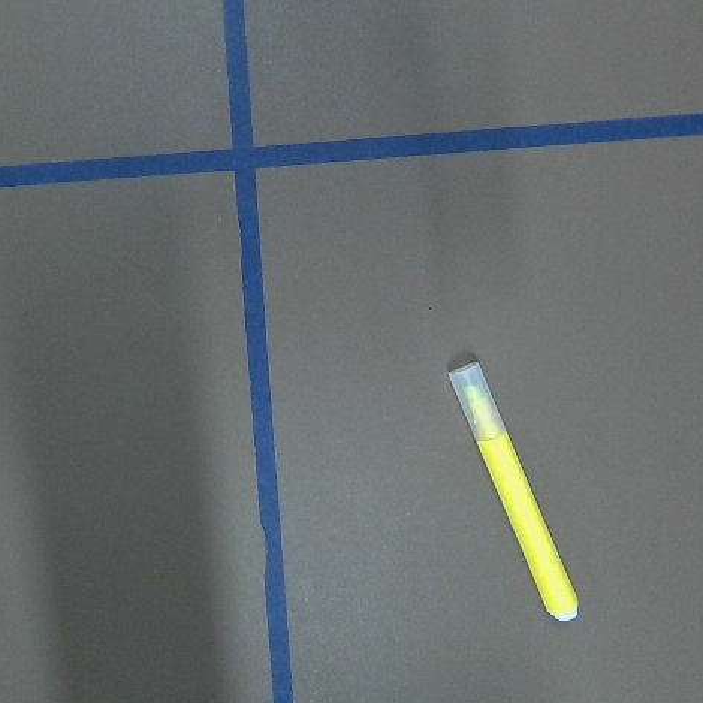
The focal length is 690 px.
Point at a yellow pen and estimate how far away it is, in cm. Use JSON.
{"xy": [516, 491], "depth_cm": 34.0}
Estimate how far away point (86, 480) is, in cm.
35.1
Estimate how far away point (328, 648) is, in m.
0.355
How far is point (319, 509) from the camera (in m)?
0.350
